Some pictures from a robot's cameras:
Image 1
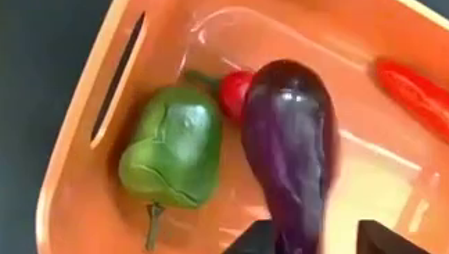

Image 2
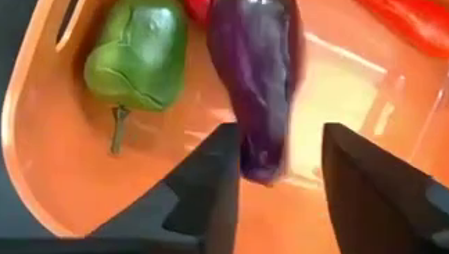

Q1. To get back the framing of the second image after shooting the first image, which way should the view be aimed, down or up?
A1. Down.

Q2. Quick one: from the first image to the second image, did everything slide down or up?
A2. Up.

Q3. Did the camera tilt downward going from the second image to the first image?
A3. No.

